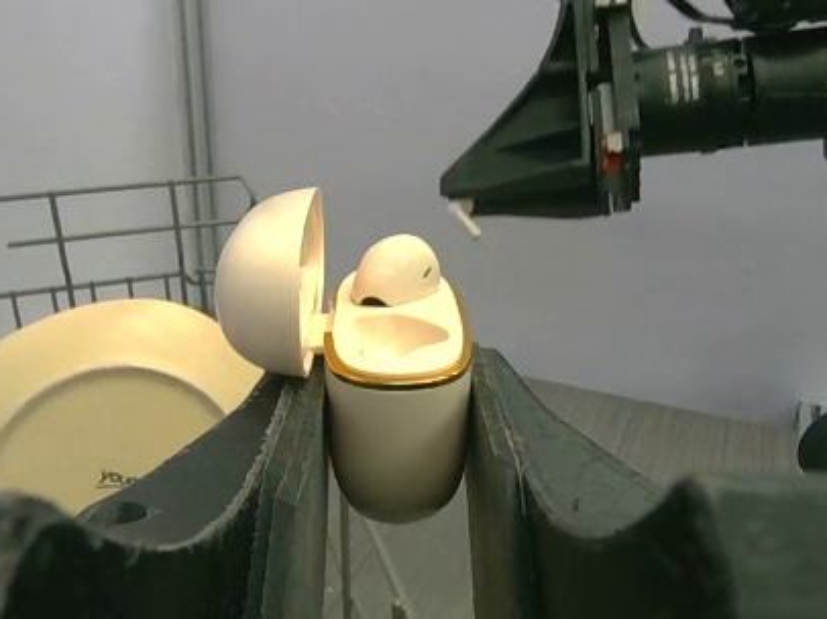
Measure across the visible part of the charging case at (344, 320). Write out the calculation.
True size ≈ 5.1 cm
Edges: (258, 204), (460, 475)
Apparent size = √((460 - 258)² + (475 - 204)²) = 338 px
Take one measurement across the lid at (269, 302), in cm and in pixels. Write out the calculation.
True size ≈ 2.6 cm
Edges: (269, 198), (269, 369)
Apparent size = 369 - 198 = 171 px
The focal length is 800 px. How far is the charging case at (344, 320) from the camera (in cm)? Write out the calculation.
Depth = focal length × true size / apparent size = 800 × 5.1 / 338 = 12.1 cm
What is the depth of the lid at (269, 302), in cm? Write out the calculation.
Depth = focal length × true size / apparent size = 800 × 2.6 / 171 = 12.2 cm
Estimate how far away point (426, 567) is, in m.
0.562
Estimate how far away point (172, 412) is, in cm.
42.5
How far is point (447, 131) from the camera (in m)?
0.864
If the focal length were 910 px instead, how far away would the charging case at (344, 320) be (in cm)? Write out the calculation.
Depth = focal length × true size / apparent size = 910 × 5.1 / 338 = 13.7 cm
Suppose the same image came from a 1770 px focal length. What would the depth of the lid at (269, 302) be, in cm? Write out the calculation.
Depth = focal length × true size / apparent size = 1770 × 2.6 / 171 = 26.9 cm
